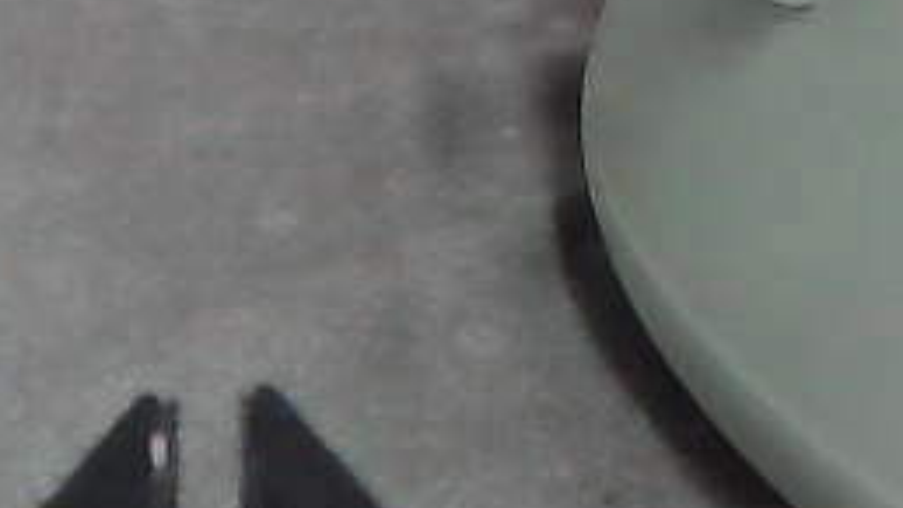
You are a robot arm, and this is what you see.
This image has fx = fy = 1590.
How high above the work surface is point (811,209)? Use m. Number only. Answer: 0.074
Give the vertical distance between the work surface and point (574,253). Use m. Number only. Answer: 0.000
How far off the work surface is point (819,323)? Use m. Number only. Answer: 0.058
